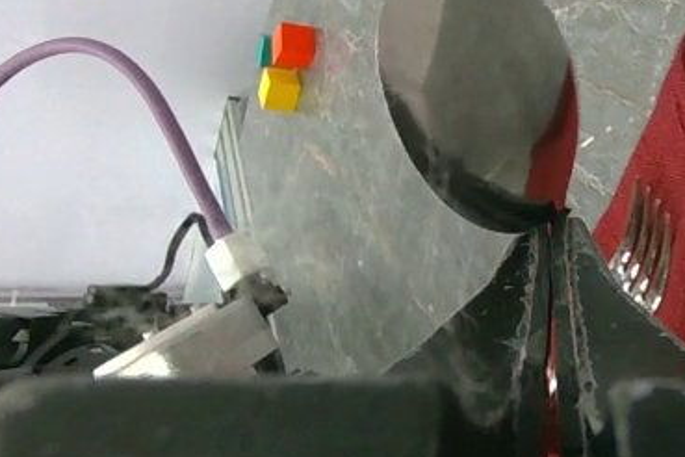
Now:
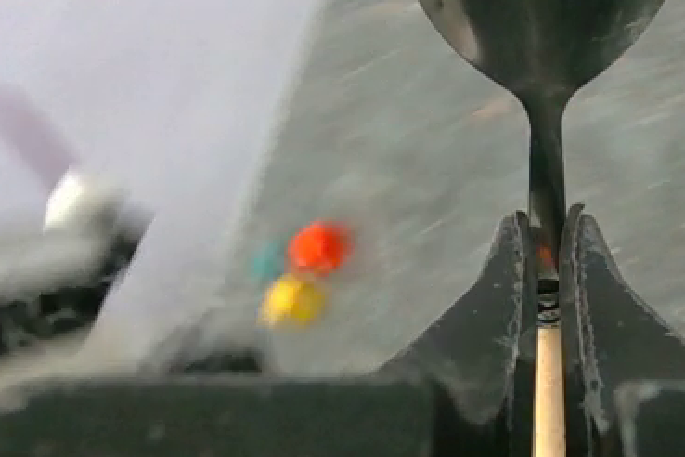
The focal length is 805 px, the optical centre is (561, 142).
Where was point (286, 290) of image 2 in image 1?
[267, 81]
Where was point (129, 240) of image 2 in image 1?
moved
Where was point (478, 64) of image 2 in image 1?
moved
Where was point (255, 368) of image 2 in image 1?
moved
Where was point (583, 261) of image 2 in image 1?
on the gripper
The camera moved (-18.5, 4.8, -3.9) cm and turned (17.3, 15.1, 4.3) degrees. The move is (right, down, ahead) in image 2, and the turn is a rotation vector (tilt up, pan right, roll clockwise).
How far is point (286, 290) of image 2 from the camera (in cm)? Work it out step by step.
In image 1: (267, 81)
Lens distortion: small
Without the rotation = (267, 81) rotated by (-17.3, -15.1, -4.3) degrees = (-16, 374)
Parallax in x = -16 - 286 = -302 px
Pixels from centre = -16 - 561 = -577 px
Depth = (focal length × move right - pixels from centre × move ahead) / parallax = (805 × (-18.5) - (-577) × (-3.9)) / (-302) = (-14892.5 - 2250.3) / (-302) = -17142.8 / (-302) = 56.8 cm
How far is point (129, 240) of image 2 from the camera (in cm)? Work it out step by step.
In image 1: it moved, so can't triangulate
Estimated depth ≈ 25.8 cm
